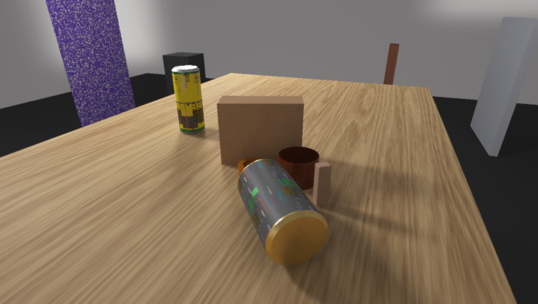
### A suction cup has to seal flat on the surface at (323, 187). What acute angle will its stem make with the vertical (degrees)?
90 deg

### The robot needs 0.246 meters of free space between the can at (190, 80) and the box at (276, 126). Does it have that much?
no

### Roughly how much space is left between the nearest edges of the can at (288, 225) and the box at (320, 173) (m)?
0.031 meters

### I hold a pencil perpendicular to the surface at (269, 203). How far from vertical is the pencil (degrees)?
35 deg

